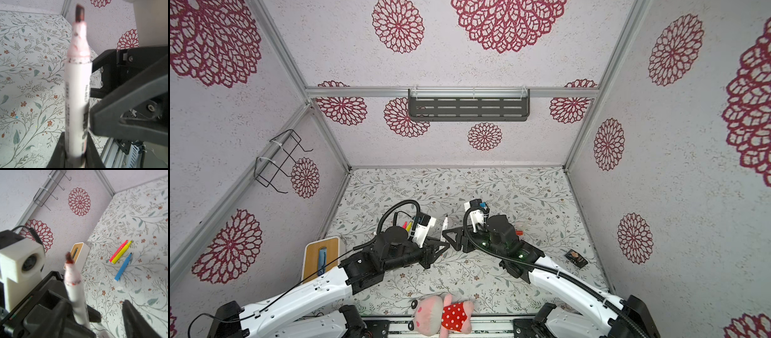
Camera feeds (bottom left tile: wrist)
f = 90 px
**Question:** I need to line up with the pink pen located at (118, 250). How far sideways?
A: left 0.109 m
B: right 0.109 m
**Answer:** B

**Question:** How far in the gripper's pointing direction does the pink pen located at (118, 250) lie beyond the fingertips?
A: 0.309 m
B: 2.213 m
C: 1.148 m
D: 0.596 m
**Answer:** A

